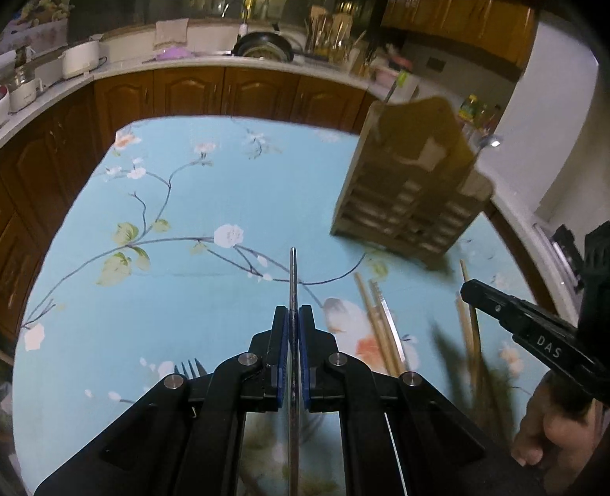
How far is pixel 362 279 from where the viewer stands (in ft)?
0.793

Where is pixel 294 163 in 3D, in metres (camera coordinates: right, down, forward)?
(-0.015, -0.129, 0.355)

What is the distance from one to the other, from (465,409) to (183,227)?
1.156 feet

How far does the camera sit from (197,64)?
0.775 meters

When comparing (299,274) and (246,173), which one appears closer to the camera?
(299,274)

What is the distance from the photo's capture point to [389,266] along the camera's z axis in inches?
10.38

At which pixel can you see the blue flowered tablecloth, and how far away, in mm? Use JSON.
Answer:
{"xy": [177, 292], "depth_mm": 180}

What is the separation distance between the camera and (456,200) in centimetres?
20.6

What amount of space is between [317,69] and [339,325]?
1240mm

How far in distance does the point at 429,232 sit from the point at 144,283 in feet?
0.945

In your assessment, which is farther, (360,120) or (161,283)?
(360,120)

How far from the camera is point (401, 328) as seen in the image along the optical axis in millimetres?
214

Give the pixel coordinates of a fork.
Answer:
(194, 373)

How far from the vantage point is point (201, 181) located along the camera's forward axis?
27.8cm

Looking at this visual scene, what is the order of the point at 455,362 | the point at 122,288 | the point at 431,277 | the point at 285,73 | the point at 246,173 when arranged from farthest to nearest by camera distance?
the point at 285,73
the point at 246,173
the point at 431,277
the point at 455,362
the point at 122,288

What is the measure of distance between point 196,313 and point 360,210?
18.3cm

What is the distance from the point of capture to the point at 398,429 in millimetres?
53

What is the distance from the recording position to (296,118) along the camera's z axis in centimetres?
112.4

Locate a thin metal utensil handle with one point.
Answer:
[293, 277]

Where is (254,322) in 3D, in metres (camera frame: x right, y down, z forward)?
(-0.040, 0.059, 0.184)
